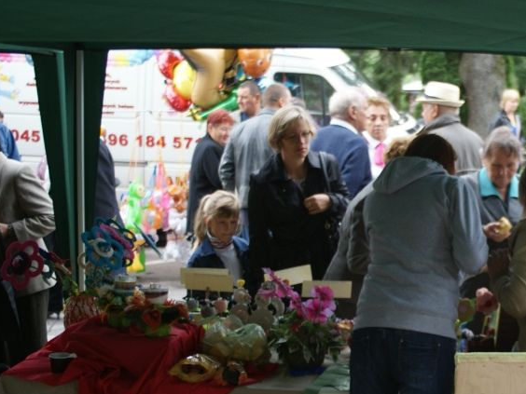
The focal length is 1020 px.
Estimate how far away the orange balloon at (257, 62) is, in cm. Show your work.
Opposite edges: (237, 60), (271, 60)
Real size ≈ 28.8 cm
Apparent size = 271 − 237 = 34 px
Distance from the camera = focal length × real size ÷ apparent size = 1020 × 28.8 ÷ 34 = 864.0 cm
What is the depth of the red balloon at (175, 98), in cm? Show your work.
Opposite edges: (164, 88), (188, 109)
Real size ≈ 27.5 cm
Apparent size = √((188 − 164)² + (109 − 88)²) = 32 px
Distance from the camera = focal length × real size ÷ apparent size = 1020 × 27.5 ÷ 32 = 876.6 cm
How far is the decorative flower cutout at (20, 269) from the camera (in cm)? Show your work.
Opposite edges: (19, 242), (19, 291)
Real size ≈ 19.4 cm
Apparent size = 291 − 242 = 49 px
Distance from the camera = focal length × real size ÷ apparent size = 1020 × 19.4 ÷ 49 = 403.8 cm
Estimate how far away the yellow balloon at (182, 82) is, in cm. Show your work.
Opposite edges: (187, 61), (179, 95)
Real size ≈ 29.3 cm
Apparent size = √((187 − 179)² + (95 − 61)²) = 35 px
Distance from the camera = focal length × real size ÷ apparent size = 1020 × 29.3 ÷ 35 = 853.9 cm
